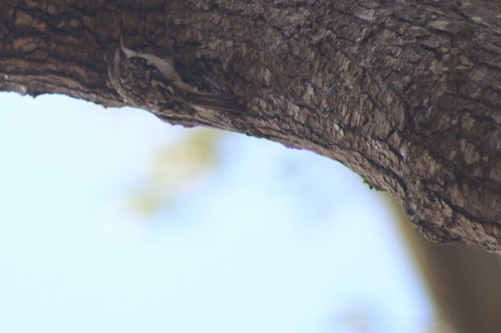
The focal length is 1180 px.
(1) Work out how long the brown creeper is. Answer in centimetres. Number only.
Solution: 11.8
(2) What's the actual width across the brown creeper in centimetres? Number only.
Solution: 4.4
